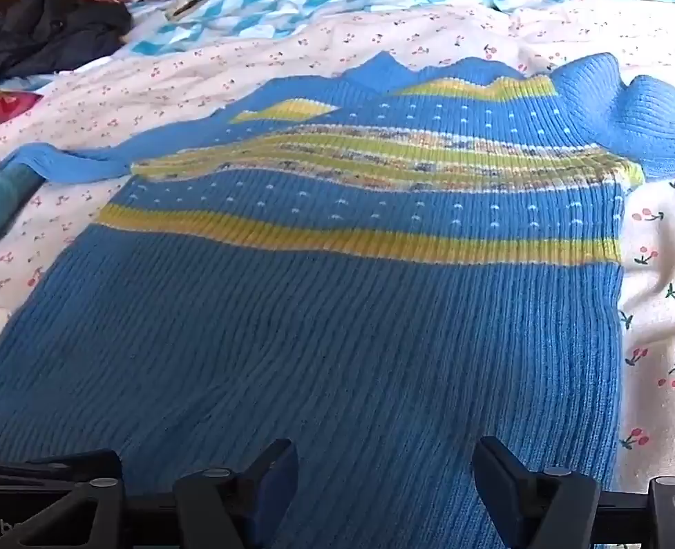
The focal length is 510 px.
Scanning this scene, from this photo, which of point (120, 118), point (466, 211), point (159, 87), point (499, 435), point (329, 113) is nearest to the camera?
point (499, 435)

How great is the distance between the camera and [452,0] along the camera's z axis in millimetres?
710

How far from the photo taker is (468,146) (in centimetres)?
32.8

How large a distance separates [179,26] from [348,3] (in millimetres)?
415

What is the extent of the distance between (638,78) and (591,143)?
72mm

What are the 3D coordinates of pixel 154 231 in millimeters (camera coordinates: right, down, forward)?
(-118, -29, 319)

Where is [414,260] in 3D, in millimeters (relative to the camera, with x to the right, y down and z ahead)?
(38, -7, 258)

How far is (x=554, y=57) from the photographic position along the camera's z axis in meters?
0.463

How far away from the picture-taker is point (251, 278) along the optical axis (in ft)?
0.890

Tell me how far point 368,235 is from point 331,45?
365 millimetres

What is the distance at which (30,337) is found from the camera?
27.3cm

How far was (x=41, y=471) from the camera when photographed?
13.1 cm

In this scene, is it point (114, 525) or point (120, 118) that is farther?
point (120, 118)

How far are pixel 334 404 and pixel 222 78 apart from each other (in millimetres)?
477

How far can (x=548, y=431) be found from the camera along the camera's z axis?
0.171 m

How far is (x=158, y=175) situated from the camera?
388mm

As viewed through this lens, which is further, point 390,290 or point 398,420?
point 390,290

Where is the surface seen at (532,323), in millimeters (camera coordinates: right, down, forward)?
(83, 20, 208)

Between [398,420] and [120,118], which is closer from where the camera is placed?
[398,420]

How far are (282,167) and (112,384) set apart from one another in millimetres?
170

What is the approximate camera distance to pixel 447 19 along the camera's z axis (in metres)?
0.506

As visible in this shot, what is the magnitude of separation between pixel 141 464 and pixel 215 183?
199mm

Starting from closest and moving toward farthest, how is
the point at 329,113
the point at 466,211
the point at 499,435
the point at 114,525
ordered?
the point at 114,525
the point at 499,435
the point at 466,211
the point at 329,113
